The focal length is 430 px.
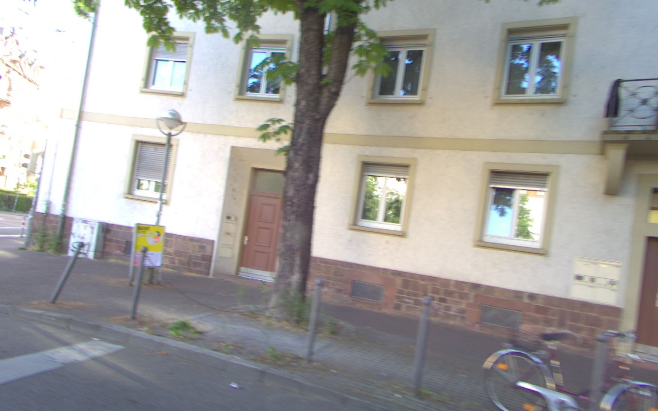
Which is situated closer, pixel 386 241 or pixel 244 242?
pixel 386 241

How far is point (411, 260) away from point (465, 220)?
4.89 ft

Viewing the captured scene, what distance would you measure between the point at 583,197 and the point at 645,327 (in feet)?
8.56

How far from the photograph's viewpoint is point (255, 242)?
1213 centimetres

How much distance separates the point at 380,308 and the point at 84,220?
8689mm

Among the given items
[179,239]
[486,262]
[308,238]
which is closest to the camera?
[308,238]

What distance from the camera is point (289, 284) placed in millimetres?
6910

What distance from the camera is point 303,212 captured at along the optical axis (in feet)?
23.0

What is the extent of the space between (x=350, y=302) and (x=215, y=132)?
5904mm

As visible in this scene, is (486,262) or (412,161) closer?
(486,262)

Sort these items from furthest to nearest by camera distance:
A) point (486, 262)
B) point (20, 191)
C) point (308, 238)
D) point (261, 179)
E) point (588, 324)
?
point (20, 191) → point (261, 179) → point (486, 262) → point (588, 324) → point (308, 238)

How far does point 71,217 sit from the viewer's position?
42.0 ft

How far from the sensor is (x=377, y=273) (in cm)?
994

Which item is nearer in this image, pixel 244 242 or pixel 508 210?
pixel 508 210

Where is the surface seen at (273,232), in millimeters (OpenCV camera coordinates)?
(-1564, 737, 12025)

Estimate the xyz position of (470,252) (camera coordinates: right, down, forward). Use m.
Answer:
(3.09, 1.00, 9.18)

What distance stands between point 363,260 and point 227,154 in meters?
4.76

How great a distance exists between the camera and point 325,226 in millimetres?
10715

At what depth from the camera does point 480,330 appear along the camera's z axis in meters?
8.77

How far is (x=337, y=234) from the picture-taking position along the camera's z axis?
10.6 metres

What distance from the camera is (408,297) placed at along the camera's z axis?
9542 mm

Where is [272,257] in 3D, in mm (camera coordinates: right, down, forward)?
(-1565, 1396, 11910)

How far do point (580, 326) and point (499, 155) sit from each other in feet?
12.2
